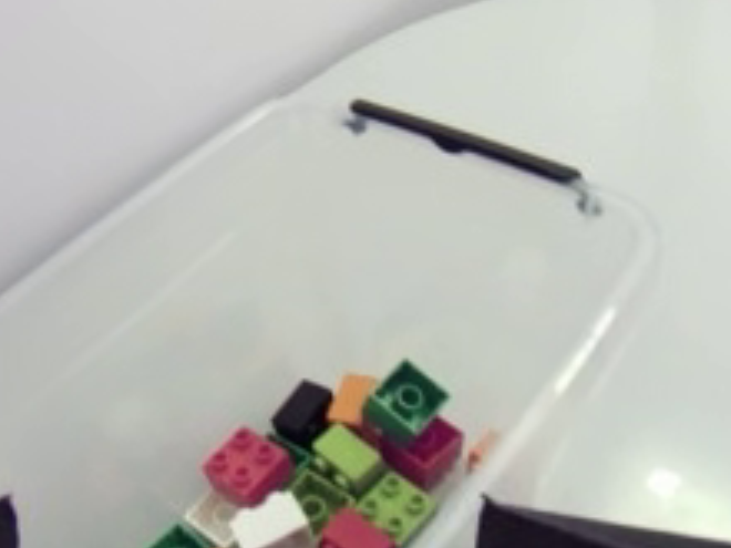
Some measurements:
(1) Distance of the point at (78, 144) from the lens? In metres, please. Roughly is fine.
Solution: approximately 0.56 metres
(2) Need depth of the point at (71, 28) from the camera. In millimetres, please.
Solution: approximately 518 millimetres
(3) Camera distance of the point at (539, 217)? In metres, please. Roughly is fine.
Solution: approximately 0.29 metres
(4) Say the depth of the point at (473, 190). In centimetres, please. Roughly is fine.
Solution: approximately 30 centimetres
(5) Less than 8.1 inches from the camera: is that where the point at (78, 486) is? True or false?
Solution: false
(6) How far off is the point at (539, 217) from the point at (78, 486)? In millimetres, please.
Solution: approximately 224 millimetres
